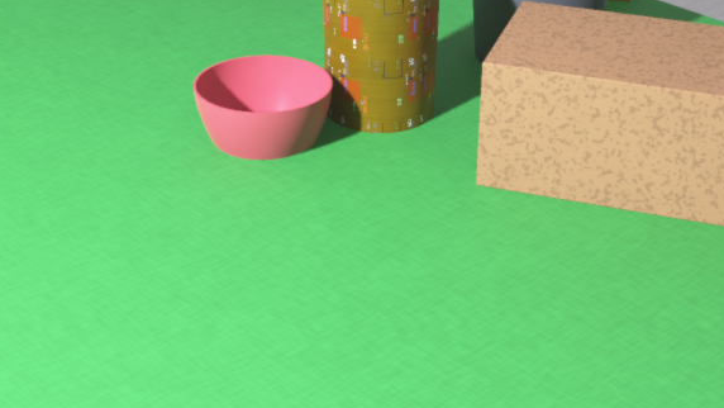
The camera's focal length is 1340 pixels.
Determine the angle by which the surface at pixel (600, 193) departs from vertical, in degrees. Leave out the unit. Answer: 0
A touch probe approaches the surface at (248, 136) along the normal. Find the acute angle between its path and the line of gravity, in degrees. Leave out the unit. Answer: 75
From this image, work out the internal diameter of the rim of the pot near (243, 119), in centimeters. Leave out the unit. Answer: 11
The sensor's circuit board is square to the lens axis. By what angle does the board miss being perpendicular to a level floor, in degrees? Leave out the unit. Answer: 30
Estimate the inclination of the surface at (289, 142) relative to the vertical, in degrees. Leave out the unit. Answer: 19
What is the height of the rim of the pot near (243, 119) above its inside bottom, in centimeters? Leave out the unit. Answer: 4
